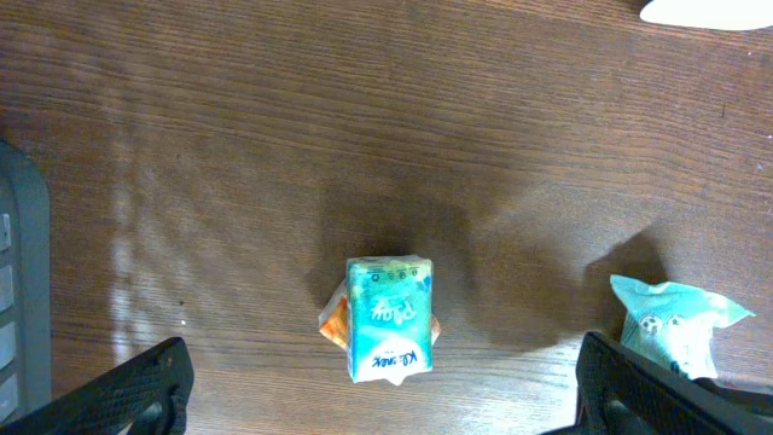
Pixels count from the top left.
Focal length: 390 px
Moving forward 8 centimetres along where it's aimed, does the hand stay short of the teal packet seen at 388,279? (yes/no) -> Yes.
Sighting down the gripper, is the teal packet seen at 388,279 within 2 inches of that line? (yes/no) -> No.
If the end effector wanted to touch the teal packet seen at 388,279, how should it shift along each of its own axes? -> Right 0.1 centimetres, down 6.6 centimetres, forward 12.6 centimetres.
